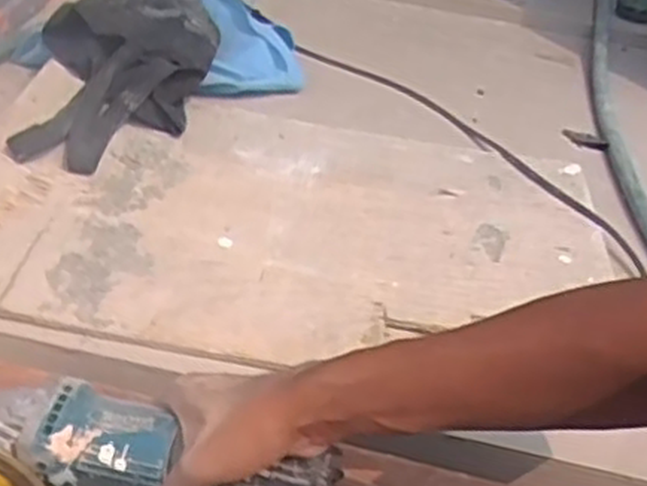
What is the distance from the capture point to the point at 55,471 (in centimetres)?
52.4

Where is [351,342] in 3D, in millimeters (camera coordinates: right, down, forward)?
(22, 81, 697)

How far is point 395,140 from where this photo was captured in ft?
3.192

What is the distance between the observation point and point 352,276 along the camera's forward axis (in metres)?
0.746

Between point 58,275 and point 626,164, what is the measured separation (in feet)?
2.209

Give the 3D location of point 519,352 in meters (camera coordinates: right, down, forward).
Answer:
(0.107, 0.060, 0.471)

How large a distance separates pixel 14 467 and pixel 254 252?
1.044 ft

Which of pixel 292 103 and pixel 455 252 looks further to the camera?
pixel 292 103

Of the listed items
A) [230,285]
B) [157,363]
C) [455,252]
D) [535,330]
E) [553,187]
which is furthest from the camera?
[553,187]

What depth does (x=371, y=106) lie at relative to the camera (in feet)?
3.447

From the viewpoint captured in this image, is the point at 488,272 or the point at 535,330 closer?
the point at 535,330

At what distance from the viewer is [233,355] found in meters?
0.657

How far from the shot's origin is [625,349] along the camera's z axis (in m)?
0.453

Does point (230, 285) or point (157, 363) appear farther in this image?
point (230, 285)

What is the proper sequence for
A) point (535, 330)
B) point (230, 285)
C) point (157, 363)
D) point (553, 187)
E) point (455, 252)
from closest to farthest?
point (535, 330), point (157, 363), point (230, 285), point (455, 252), point (553, 187)

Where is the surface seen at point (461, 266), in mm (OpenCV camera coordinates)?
(127, 22, 796)

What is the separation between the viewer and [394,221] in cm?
83.2

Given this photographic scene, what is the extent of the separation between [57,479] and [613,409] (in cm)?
33.7

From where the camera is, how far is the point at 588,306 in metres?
0.476

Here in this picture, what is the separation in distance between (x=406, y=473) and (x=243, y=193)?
342 mm

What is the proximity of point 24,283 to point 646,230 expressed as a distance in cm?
62.5

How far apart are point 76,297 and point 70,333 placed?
0.035 metres

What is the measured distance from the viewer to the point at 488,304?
755 millimetres
